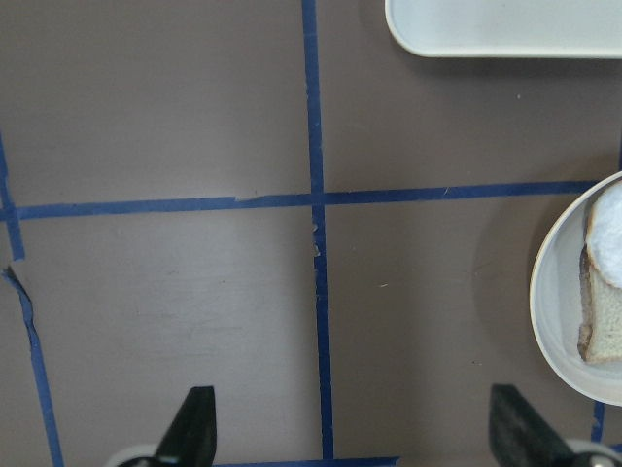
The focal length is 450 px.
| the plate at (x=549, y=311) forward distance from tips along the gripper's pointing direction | 206 mm |
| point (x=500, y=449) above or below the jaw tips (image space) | below |
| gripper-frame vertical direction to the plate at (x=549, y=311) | down |
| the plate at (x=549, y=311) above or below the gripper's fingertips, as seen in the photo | above |
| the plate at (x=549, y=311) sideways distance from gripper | right by 178 mm |
